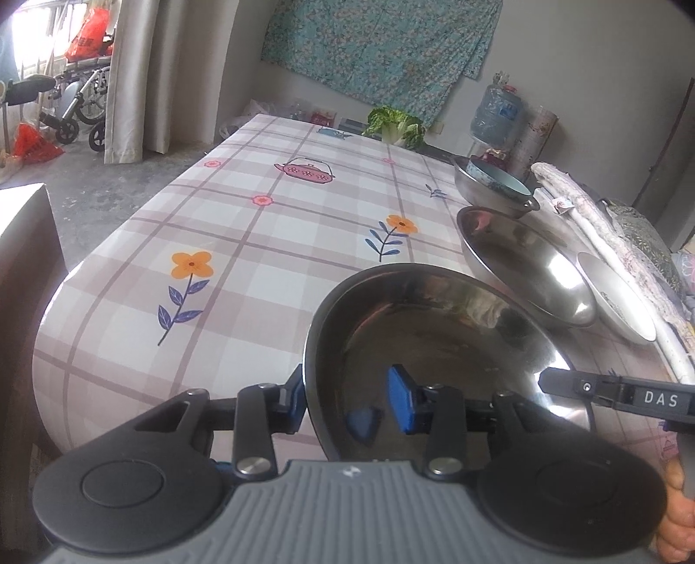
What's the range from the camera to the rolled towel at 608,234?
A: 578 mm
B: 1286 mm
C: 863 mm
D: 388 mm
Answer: A
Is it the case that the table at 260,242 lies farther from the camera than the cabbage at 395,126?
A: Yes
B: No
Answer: B
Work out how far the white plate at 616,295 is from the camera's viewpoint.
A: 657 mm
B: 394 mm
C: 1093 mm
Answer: B
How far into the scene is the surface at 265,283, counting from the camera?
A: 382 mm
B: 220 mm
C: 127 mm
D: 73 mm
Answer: B
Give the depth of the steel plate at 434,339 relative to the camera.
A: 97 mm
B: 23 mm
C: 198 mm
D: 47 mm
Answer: C
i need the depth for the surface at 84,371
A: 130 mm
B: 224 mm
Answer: A
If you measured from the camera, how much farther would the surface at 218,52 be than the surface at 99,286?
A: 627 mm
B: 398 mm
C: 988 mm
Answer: C
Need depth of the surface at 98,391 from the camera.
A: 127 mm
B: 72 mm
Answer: A
